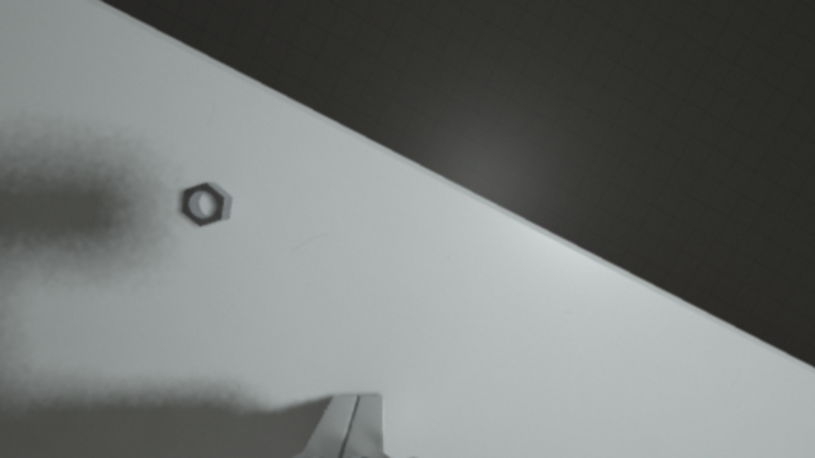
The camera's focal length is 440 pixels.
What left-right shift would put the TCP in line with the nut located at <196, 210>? 5 cm to the left to line up with the nut located at <196, 210>.
